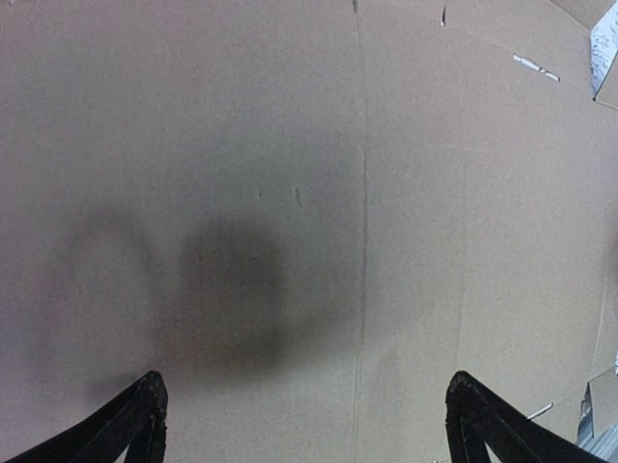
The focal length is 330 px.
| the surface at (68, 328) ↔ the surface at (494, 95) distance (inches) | 9.8 |
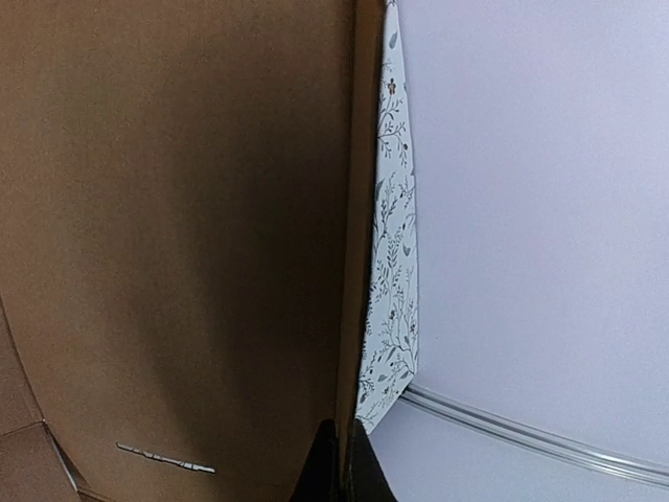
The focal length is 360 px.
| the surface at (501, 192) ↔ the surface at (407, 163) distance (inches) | 4.8 |
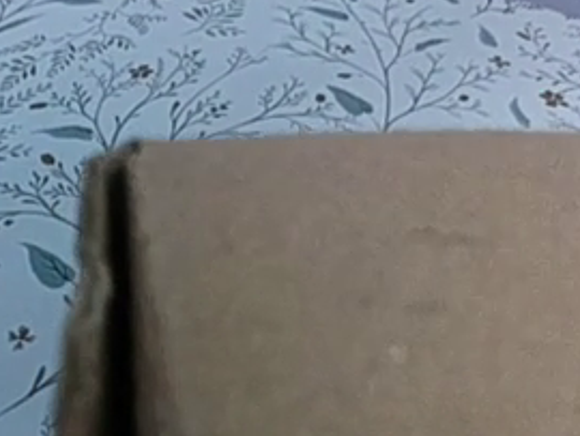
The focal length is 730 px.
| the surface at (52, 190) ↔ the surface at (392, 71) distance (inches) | 8.5 |
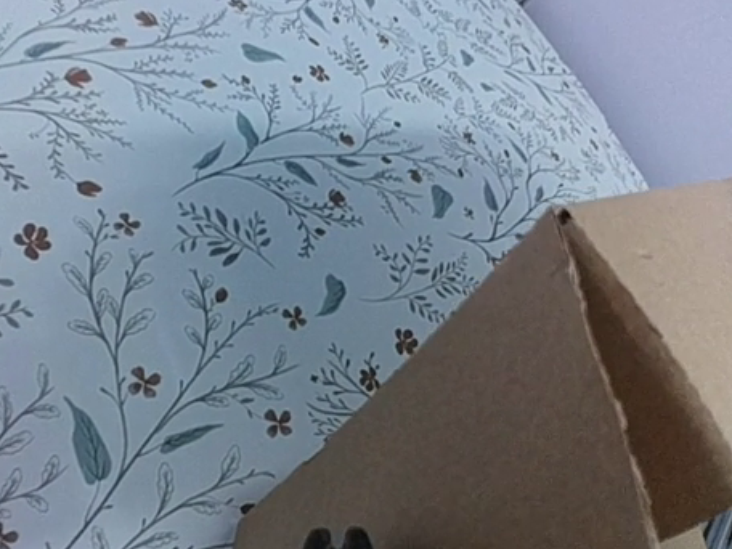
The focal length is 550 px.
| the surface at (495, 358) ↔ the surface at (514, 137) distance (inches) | 17.3 |
